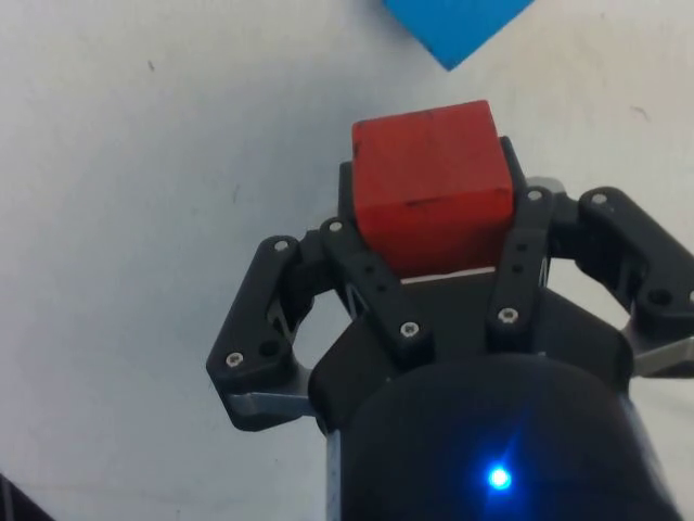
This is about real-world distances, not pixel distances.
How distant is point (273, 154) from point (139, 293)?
0.145m

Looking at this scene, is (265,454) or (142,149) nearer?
(142,149)

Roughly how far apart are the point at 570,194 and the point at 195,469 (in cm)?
39.8

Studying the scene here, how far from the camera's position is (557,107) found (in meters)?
0.356

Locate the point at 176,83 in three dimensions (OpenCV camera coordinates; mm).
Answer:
(-89, -97, 341)

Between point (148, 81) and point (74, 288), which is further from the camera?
point (74, 288)

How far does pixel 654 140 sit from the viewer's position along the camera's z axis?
372 mm

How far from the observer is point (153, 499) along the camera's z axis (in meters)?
0.624

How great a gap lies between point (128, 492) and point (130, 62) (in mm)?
425

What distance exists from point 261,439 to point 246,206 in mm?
246

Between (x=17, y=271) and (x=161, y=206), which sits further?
(x=17, y=271)

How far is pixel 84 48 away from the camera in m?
0.328

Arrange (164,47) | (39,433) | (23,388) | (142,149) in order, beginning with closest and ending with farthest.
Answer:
(164,47)
(142,149)
(23,388)
(39,433)

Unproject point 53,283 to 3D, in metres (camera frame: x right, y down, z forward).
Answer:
(-0.193, 0.008, 0.433)

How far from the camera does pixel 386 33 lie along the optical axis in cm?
32.5

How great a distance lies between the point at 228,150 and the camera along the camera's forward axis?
368 millimetres

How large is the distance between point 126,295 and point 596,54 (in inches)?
12.58

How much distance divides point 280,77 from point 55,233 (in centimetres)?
17.6

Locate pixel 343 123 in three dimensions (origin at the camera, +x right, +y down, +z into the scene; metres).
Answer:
(-0.003, -0.081, 0.358)

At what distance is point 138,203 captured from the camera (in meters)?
0.391

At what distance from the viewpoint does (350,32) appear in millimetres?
324

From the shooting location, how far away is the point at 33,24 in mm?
319

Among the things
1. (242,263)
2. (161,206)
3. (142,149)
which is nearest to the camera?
(142,149)
